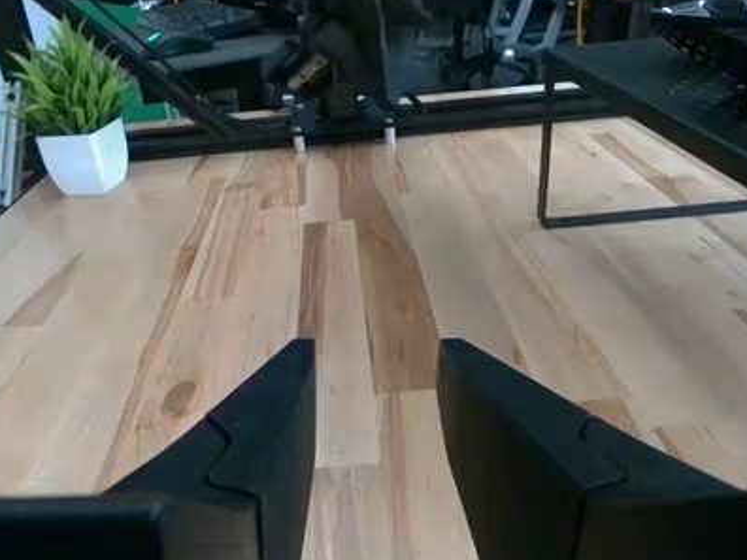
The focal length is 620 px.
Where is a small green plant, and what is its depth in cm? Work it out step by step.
Position in the image: (74, 80)
Opposite edges: (44, 49), (95, 130)
Span in pixels = sqrt((95 - 44)^2 + (130 - 49)^2) = 96 px
Real span ≈ 8.8 cm
Distance from the camera = focal length * real span / span in pixels = 620 * 8.8 / 96 = 56.8 cm
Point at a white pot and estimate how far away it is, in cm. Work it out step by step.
Position in the image: (85, 161)
Opposite edges: (47, 170), (127, 153)
Span in pixels = sqrt((127 - 47)^2 + (170 - 153)^2) = 82 px
Real span ≈ 8.1 cm
Distance from the camera = focal length * real span / span in pixels = 620 * 8.1 / 82 = 61.2 cm
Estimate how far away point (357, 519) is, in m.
0.269
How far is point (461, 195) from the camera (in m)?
0.564
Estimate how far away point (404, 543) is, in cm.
25.6
